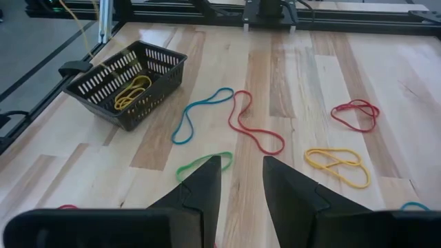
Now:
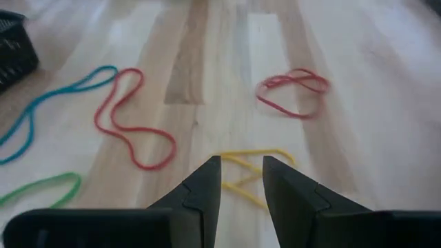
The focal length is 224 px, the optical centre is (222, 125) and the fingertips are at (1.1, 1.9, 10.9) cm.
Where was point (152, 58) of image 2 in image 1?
[253, 85]
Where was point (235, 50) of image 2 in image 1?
[310, 83]
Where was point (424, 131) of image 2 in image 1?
out of view
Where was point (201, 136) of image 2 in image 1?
[298, 138]
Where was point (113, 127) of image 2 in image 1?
[241, 128]
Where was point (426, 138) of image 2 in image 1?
out of view
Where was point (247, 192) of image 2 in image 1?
[334, 171]
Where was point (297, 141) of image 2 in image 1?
[360, 145]
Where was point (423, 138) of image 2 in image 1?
out of view
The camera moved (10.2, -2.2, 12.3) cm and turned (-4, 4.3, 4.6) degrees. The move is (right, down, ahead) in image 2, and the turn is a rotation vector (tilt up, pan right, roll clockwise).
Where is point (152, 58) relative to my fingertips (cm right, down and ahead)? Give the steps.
Match in image 1: (253, 85)
Lens distortion: small
With the camera's turn undone = (253, 85) rotated by (4, -4.3, -4.6) degrees = (232, 67)
Shift in x = 232 − 152 = 80 px
Pixels from centre = 232 − 222 = 10 px
Depth = (focal length × move right − pixels from centre × move ahead) ÷ shift = (224 × 10.2 − 10 × 12.3) ÷ 80 = (2284.8 − 123) ÷ 80 = 2161.8 ÷ 80 = 27.0 cm
Right of the camera = (x − centre x) × depth ÷ focal length = (152 − 222) × 27.0 ÷ 224 = -8.4 cm
Down from the camera = (y − centre y) × depth ÷ focal length = (58 − 125) × 27.0 ÷ 224 = -8.1 cm
From the fingertips = (right, down, depth) − fingertips = (-8.4, -8.1, 27.0) − (1.1, 1.9, 10.9) = (-9.5, -10.0, 16.1) cm
Between the fingers? no
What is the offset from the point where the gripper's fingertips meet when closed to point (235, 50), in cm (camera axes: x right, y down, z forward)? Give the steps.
Match in image 1: (310, 83)
Lens distortion: small
With the camera's turn undone = (310, 83) rotated by (4, -4.3, -4.6) degrees = (288, 62)
Shift in x = 288 − 235 = 53 px
Pixels from centre = 288 − 222 = 66 px
Depth = (focal length × move right − pixels from centre × move ahead) ÷ shift = (224 × 10.2 − 66 × 12.3) ÷ 53 = (2284.8 − 811.8) ÷ 53 = 1473 ÷ 53 = 27.8 cm
Right of the camera = (x − centre x) × depth ÷ focal length = (235 − 222) × 27.8 ÷ 224 = 1.6 cm
Down from the camera = (y − centre y) × depth ÷ focal length = (50 − 125) × 27.8 ÷ 224 = -9.3 cm
From the fingertips = (right, down, depth) − fingertips = (1.6, -9.3, 27.8) − (1.1, 1.9, 10.9) = (0.5, -11.2, 16.9) cm
Between the fingers? no
